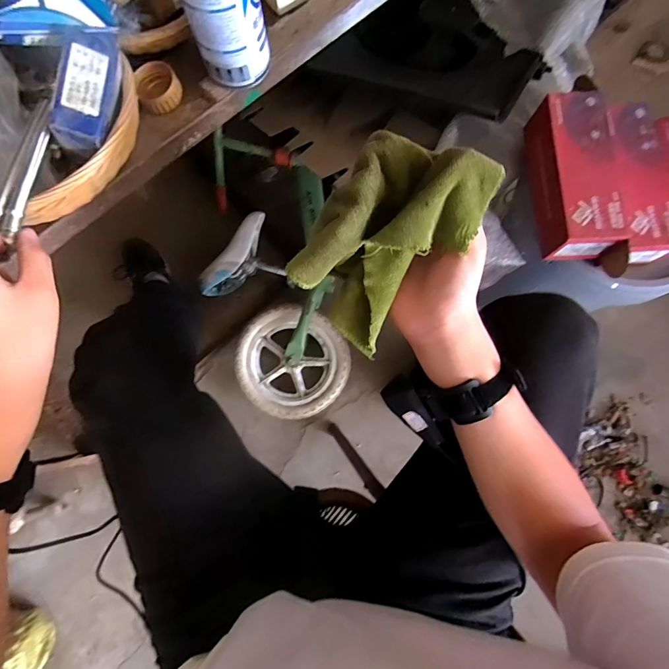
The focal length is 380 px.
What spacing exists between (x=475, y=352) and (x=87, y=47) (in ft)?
1.284

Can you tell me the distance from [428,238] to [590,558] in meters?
0.273

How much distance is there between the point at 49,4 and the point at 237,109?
0.162m

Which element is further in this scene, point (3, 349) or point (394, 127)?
point (394, 127)

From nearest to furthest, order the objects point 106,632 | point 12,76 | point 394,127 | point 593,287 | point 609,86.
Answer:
point 12,76 < point 593,287 < point 394,127 < point 106,632 < point 609,86

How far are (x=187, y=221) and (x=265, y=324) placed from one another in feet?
1.130

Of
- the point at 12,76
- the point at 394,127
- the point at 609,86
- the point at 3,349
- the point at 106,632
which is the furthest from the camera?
the point at 609,86

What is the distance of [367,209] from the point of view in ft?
0.868

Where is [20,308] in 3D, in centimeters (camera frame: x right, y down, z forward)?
(-20.7, -1.7, 25.3)

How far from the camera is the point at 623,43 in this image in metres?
0.981

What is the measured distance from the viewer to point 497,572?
0.403 m

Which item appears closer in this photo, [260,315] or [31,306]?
[31,306]

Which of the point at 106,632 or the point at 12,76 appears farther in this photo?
the point at 106,632

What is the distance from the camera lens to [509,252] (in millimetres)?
649

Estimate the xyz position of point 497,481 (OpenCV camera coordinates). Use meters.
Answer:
(0.142, 0.128, 0.335)

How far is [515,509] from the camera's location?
1.103 feet

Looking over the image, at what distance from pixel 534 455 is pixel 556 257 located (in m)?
0.347

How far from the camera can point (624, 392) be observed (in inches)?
36.60

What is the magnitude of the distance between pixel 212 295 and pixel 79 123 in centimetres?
55.9

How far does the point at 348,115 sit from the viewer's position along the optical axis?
73.6 centimetres

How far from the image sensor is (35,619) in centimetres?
78.5

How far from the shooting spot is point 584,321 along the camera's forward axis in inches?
15.41

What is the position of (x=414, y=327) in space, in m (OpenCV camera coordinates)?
(0.065, -0.006, 0.313)
